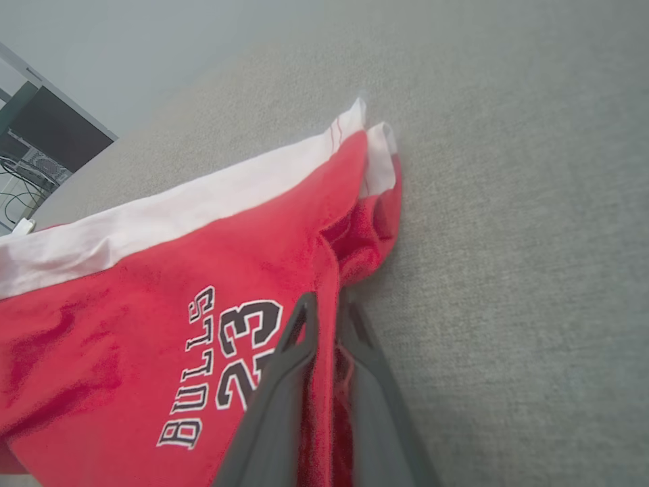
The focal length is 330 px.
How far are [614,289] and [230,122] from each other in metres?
0.24

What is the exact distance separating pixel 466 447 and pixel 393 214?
77 millimetres

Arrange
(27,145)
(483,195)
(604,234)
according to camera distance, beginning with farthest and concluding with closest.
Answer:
(27,145) > (483,195) > (604,234)

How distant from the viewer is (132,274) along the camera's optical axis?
0.17m

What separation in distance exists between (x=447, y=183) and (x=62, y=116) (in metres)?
1.79

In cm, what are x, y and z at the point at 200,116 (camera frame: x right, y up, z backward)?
(-10.8, 11.0, -29.7)

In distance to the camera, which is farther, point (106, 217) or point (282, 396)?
point (106, 217)

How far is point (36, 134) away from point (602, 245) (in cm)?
168.5

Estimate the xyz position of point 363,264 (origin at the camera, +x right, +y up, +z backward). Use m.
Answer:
(0.012, -0.007, -0.108)

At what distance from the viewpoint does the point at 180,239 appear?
6.43 inches

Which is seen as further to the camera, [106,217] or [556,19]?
[106,217]

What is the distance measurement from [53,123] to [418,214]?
173.4cm

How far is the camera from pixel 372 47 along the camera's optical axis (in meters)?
0.20

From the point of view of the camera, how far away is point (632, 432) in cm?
7.0

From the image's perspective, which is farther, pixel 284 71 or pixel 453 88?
pixel 284 71

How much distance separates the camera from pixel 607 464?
2.72 inches

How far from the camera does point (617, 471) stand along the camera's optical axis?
0.07 metres

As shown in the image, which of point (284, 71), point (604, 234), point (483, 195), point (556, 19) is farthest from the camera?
point (284, 71)

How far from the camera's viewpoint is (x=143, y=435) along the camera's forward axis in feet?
0.40

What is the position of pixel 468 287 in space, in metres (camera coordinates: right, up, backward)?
(0.045, -0.014, -0.103)

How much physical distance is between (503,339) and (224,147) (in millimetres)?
209

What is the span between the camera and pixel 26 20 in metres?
0.68

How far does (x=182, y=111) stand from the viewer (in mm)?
337
